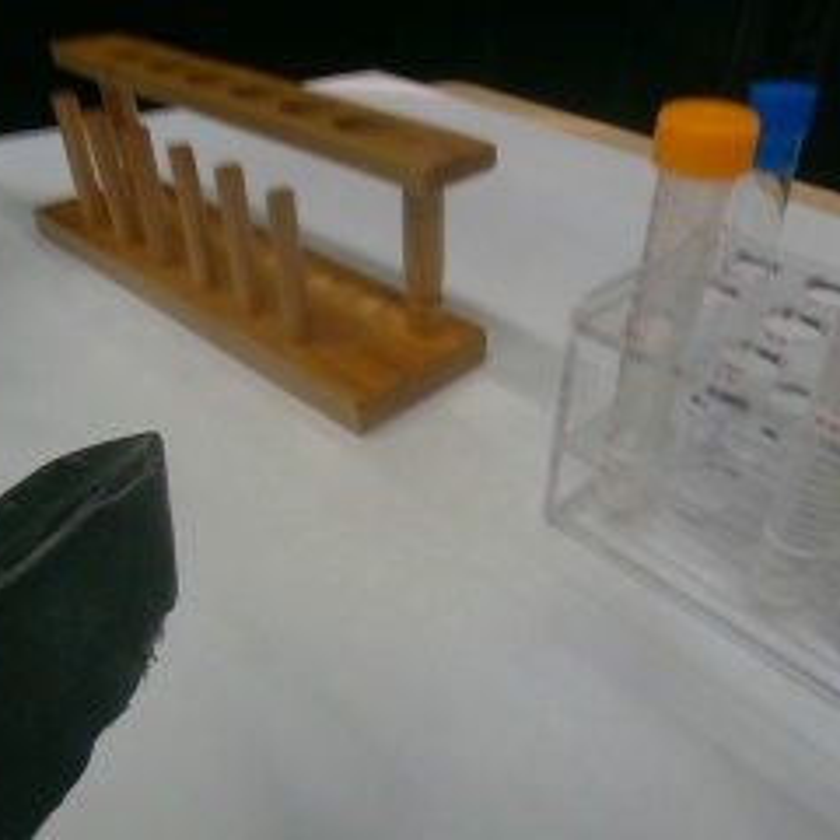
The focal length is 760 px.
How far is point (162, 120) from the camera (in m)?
0.553
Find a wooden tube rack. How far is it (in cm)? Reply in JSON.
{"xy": [358, 341], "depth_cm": 28.4}
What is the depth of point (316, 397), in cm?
26.8
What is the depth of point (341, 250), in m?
0.384
